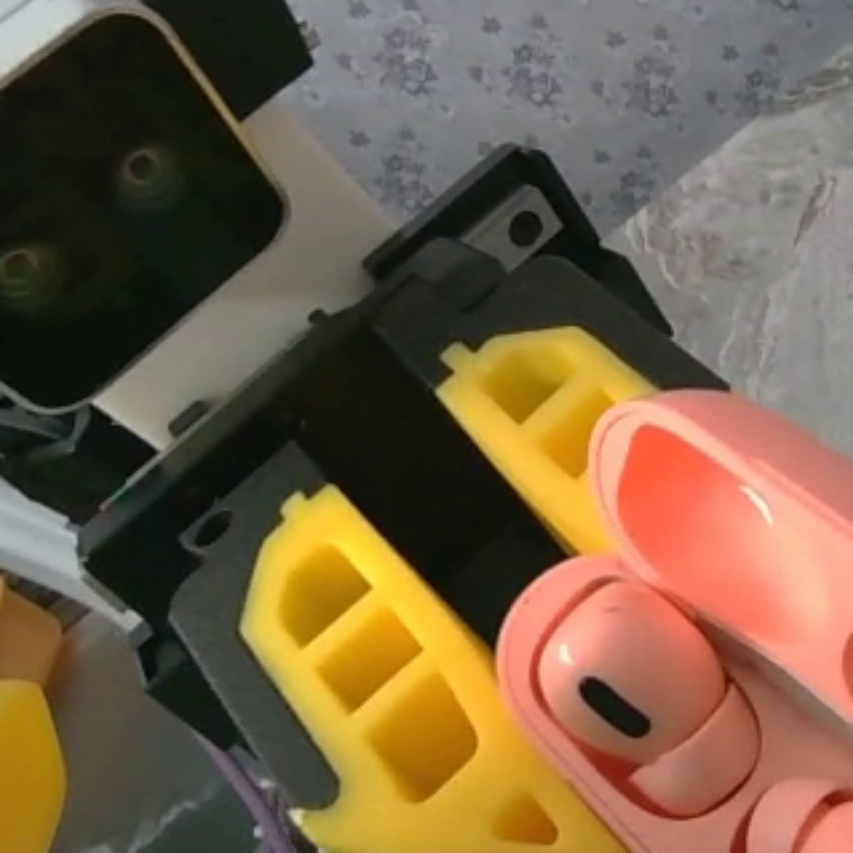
Need to know how long the orange earbud at (x=635, y=683) is before moving on. I need it in millimetres. Just the number.
=> 21
I want to know how far the orange earbud at (x=635, y=683) is from the camera. I need it in millimetres. Just the number.
=> 92
the orange earbud at (x=635, y=683), width
I need it in millimetres. Just the number.
=> 14
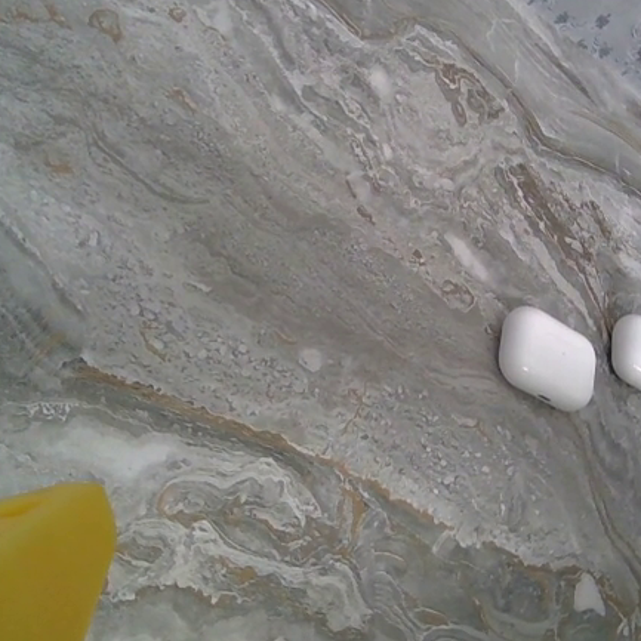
I want to know how far the white charging case at (x=545, y=360) is from the camera. I need it in millimetres. Just the number.
=> 290
the white charging case at (x=545, y=360), width
I need it in millimetres. Just the number.
=> 55
